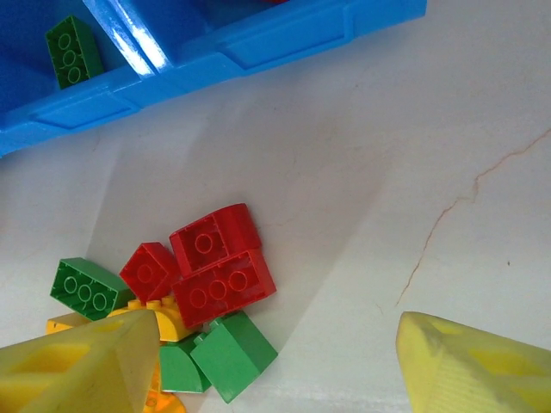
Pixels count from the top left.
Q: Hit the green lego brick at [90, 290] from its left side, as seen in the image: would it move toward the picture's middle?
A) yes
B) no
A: A) yes
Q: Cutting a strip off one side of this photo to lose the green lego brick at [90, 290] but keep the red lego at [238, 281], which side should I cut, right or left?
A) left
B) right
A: A) left
